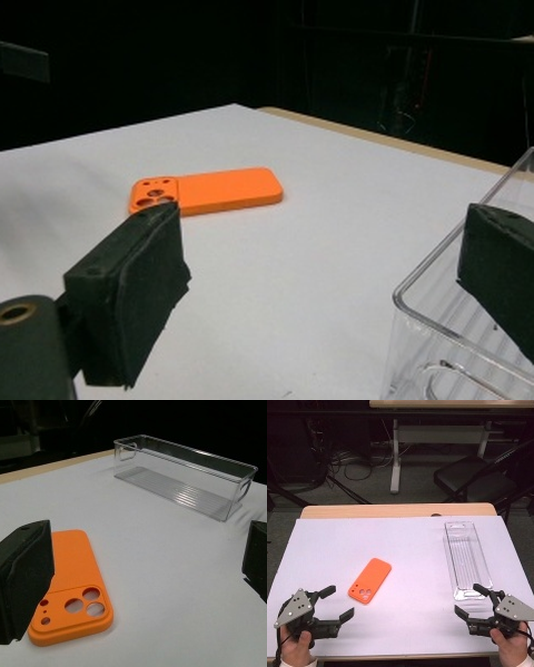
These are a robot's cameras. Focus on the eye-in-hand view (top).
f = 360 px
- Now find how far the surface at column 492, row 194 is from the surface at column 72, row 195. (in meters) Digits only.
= 0.394
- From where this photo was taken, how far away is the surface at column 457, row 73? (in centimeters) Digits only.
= 169.0
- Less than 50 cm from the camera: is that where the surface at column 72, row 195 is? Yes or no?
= yes
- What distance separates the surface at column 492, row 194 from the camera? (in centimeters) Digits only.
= 22.5
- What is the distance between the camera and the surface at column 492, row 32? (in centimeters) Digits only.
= 151.1
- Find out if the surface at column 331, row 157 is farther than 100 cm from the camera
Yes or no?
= no
